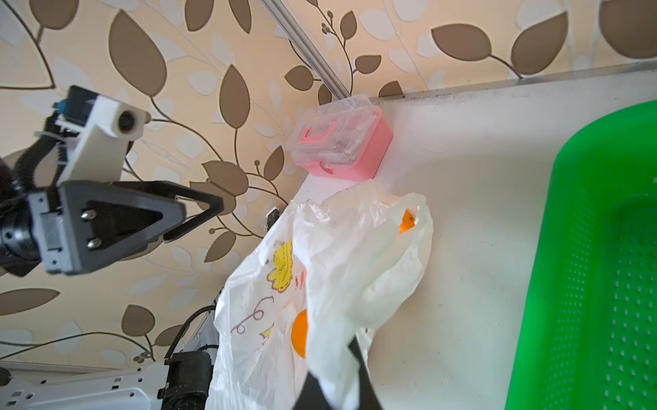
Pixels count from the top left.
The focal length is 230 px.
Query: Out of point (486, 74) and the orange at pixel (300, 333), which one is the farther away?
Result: Point (486, 74).
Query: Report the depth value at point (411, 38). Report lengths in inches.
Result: 18.0 inches.
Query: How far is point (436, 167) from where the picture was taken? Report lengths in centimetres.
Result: 43.4 centimetres.
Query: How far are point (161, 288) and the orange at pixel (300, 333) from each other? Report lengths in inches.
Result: 25.4 inches.
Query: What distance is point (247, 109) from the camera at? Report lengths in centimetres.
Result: 67.0 centimetres.
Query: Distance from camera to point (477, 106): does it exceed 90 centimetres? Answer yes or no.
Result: No.
